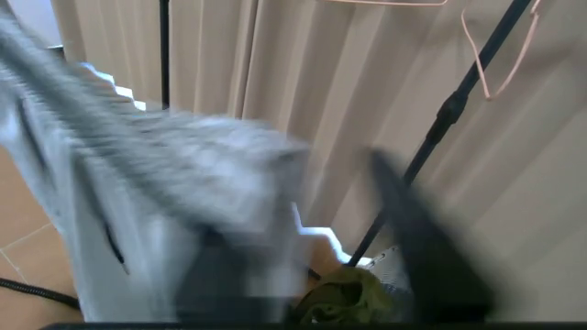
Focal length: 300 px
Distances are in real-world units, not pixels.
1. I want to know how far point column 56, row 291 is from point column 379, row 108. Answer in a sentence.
I get 105.6 cm.
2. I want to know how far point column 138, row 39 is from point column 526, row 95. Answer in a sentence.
I get 122.5 cm.
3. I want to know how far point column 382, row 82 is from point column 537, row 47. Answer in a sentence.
I get 32.2 cm.
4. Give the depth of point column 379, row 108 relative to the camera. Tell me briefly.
82.5 cm.
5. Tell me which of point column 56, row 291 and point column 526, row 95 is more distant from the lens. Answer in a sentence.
Point column 56, row 291 sits farther back.
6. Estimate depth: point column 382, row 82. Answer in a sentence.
I'd say 78.5 cm.
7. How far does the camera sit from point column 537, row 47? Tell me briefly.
Somewhere near 62.0 cm.
